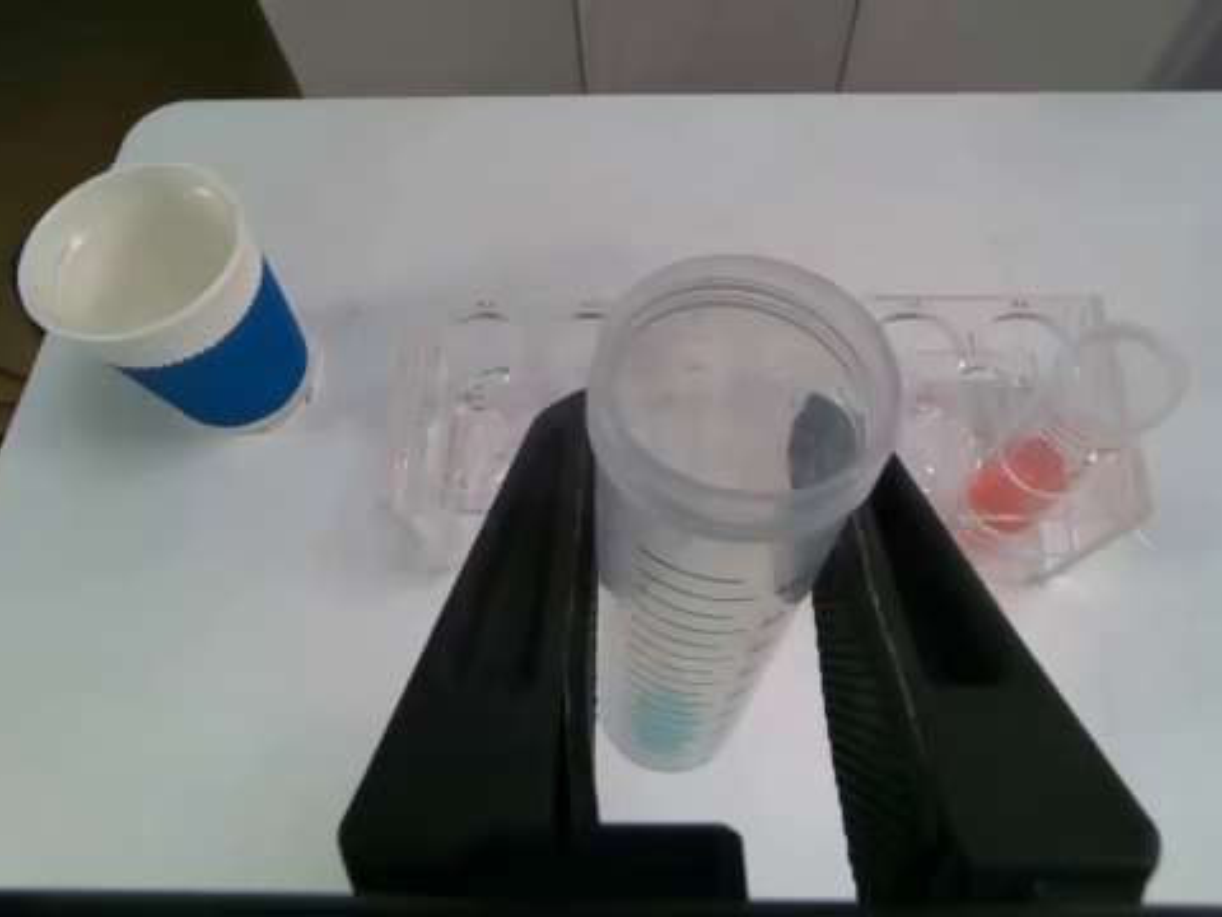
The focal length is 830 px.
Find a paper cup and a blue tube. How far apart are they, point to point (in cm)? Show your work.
Paper cup: at (166, 301), depth ≈ 28.7 cm
Blue tube: at (724, 510), depth ≈ 8.7 cm
Gap in the image plane ≈ 17.9 cm
Depth gap = 28.7 - 8.7 = 20.0 cm
Straight-line distance = √(gap in the image plane² + depth gap²) = √(17.9² + 20.0²) = 26.8 cm
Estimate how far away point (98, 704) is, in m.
0.31
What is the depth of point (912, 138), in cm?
39.9
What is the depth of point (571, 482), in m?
0.10
